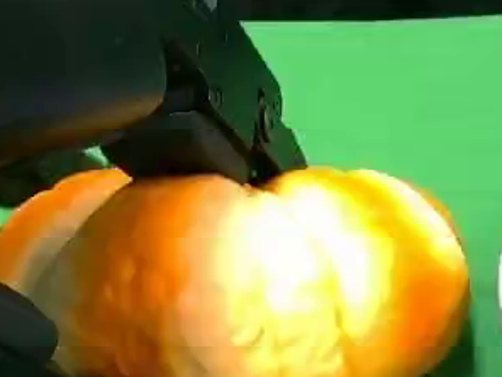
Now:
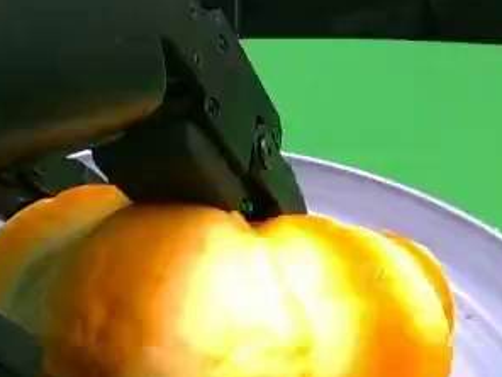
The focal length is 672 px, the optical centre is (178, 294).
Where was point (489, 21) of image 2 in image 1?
out of view
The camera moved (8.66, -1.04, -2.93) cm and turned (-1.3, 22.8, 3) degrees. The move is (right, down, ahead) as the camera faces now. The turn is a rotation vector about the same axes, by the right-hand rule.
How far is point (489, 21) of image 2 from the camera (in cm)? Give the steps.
In image 1: out of view, so can't triangulate
Depth by eye ~ 76.4 cm
